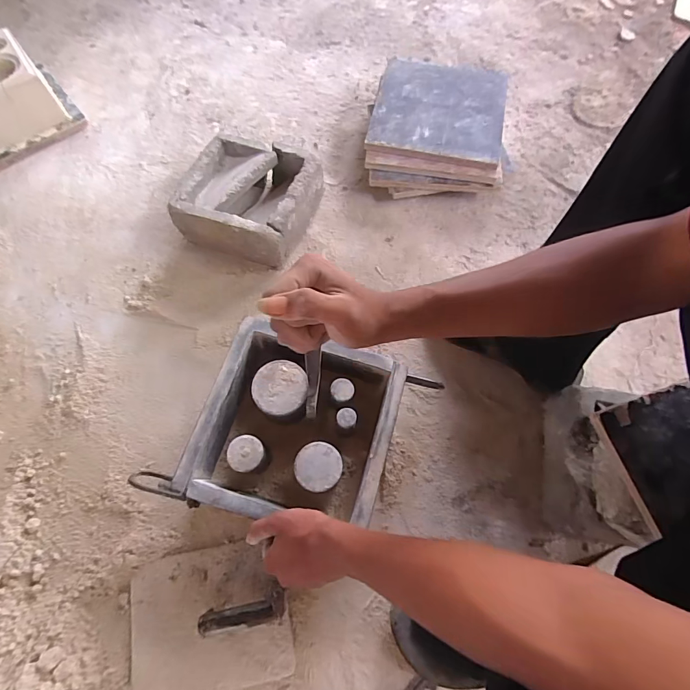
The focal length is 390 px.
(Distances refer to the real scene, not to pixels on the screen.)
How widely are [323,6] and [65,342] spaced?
39.93 inches

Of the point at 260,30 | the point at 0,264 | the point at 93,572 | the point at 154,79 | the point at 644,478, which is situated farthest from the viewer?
the point at 260,30

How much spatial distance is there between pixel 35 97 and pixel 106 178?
16.9 centimetres

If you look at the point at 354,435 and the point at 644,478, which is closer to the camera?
the point at 644,478

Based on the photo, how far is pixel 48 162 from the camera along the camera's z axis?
2.463ft

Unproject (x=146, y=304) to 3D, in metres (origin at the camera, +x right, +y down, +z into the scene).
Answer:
(-0.345, -0.071, 0.672)

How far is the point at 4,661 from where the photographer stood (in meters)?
0.481

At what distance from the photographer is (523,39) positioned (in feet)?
3.190

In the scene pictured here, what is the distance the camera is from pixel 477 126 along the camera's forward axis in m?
0.737

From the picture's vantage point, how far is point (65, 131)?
2.498ft

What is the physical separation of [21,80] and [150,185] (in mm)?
254

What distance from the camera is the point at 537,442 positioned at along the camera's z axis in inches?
23.89

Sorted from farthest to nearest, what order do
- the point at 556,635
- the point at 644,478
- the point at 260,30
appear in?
the point at 260,30 → the point at 644,478 → the point at 556,635

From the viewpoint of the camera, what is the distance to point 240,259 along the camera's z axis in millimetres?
706

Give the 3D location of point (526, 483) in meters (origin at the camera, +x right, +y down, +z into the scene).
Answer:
(0.277, 0.212, 0.590)

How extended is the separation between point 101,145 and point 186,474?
0.705m

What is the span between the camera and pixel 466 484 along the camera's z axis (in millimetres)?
590

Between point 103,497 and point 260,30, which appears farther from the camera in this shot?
point 260,30

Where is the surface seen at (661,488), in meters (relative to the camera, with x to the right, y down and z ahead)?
(0.352, 0.160, 0.430)

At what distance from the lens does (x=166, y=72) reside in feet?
2.794

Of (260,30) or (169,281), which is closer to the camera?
(169,281)

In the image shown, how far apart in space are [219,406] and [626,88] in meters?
1.175

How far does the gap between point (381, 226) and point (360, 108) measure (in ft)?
1.052
